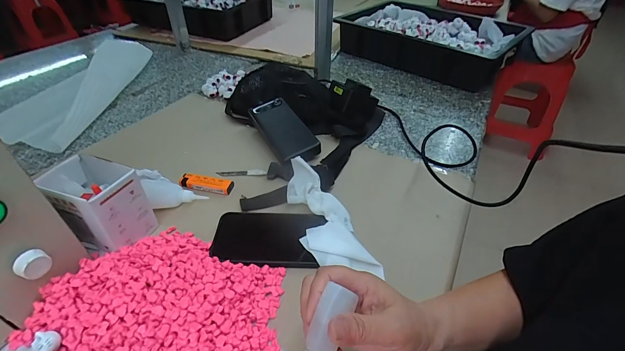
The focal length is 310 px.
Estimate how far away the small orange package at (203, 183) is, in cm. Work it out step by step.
Opposite edges: (179, 179), (232, 188)
Real span ≈ 8.3 cm
Apparent span = √((232 − 179)² + (188 − 179)²) = 54 px
Distance from the camera = focal length × real span / apparent span = 310 × 8.3 / 54 = 47.6 cm
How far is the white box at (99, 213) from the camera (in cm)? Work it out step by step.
Opposite edges: (73, 155), (129, 244)
Real span ≈ 13.0 cm
Apparent span = √((129 − 73)² + (244 − 155)²) = 105 px
Distance from the camera = focal length × real span / apparent span = 310 × 13.0 / 105 = 38.4 cm
